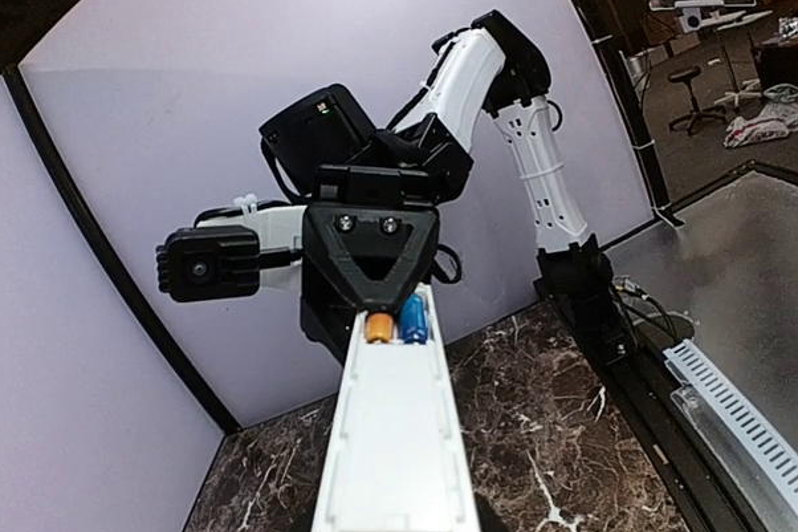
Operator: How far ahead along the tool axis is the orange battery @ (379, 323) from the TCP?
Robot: 0.070 m
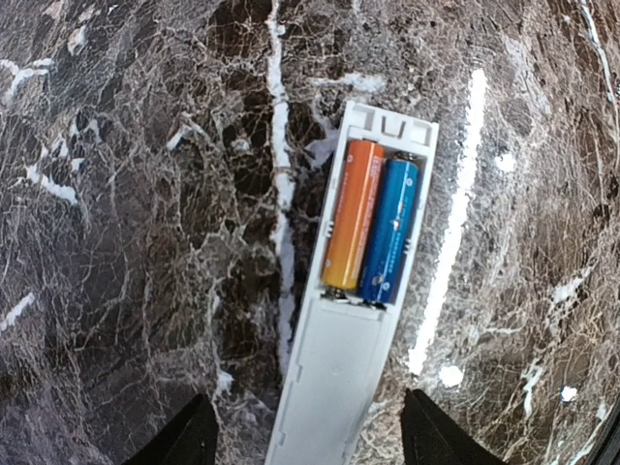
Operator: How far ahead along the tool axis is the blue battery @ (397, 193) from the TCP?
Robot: 0.027 m
